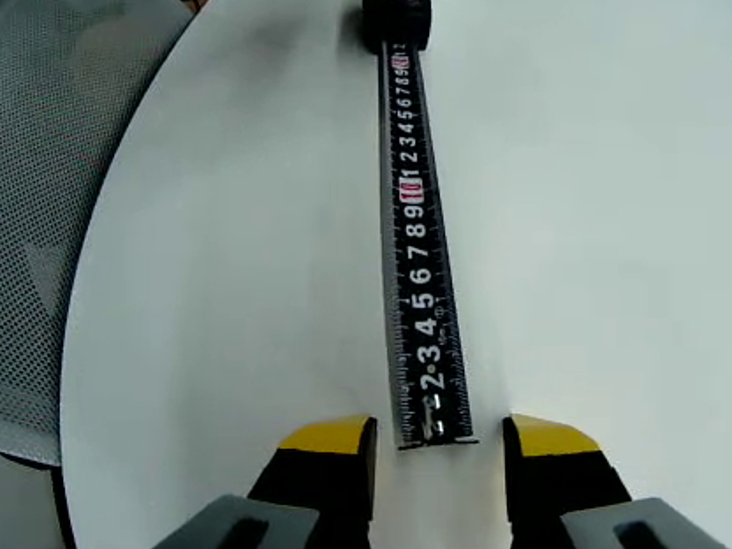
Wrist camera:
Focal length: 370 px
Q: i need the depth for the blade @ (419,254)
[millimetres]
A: 146 mm
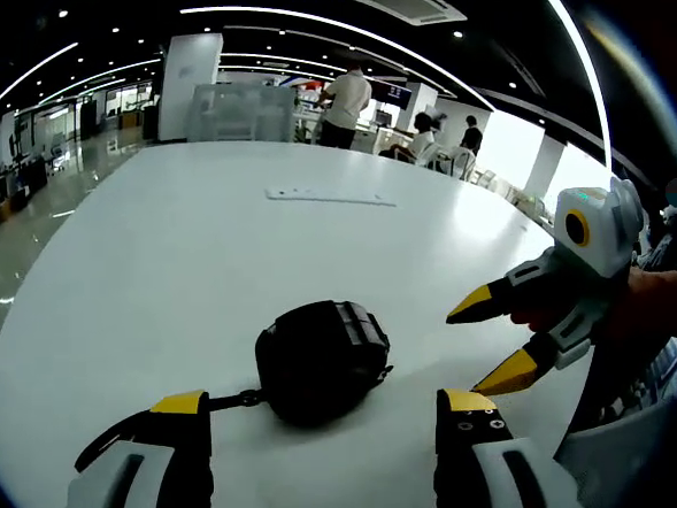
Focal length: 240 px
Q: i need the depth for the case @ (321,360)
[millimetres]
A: 125 mm
